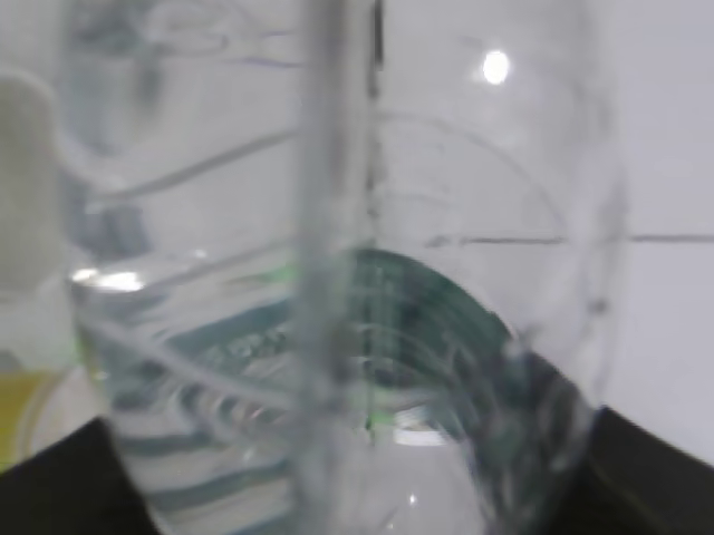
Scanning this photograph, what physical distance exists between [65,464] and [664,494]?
71 millimetres

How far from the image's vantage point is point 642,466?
6.8cm

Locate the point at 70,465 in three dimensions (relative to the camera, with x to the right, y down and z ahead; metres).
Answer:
(-0.036, 0.027, 0.069)

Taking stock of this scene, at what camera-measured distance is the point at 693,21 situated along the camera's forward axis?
0.269 meters

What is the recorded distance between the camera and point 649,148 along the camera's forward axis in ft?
0.880

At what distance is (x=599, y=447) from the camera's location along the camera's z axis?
0.072 m

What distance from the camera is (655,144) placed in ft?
0.878

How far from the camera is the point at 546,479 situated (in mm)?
73

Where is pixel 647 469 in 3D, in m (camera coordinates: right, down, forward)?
(0.035, 0.027, 0.067)

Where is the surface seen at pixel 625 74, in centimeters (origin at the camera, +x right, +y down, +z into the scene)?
(13.6, -8.9, 28.3)

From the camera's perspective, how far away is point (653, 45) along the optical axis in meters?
0.277

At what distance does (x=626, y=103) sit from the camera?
27.9 cm

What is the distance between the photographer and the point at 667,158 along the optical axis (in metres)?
0.263

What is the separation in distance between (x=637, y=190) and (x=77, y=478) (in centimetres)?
26.9
